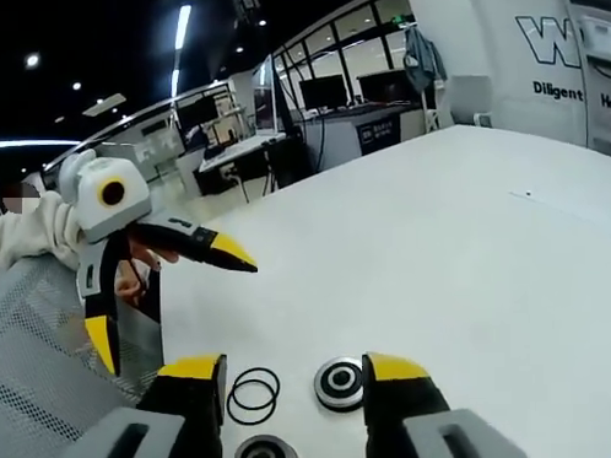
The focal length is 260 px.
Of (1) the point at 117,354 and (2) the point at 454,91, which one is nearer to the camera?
(1) the point at 117,354

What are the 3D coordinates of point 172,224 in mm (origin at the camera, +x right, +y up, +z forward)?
(-129, 5, 230)

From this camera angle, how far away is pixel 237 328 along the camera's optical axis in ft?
0.856

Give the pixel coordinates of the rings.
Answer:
[253,395]

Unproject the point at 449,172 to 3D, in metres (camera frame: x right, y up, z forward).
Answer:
(0.317, 0.123, 0.498)

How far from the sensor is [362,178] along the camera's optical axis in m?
0.576

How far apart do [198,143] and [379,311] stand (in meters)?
3.664

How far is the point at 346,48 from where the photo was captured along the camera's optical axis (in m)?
3.201

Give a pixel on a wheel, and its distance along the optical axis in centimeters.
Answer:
(340, 383), 16.3 centimeters

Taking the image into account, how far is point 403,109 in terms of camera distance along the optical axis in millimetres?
1992

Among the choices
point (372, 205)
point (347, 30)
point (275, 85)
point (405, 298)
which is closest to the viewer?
point (405, 298)

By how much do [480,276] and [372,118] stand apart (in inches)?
79.09

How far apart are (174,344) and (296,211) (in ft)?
1.076

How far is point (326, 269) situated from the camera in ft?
1.047

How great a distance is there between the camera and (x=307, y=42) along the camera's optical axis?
11.928ft

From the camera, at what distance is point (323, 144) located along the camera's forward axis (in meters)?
2.301

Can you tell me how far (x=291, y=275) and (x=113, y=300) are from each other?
0.694 feet

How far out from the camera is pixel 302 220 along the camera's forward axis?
460mm

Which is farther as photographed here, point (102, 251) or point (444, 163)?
point (444, 163)
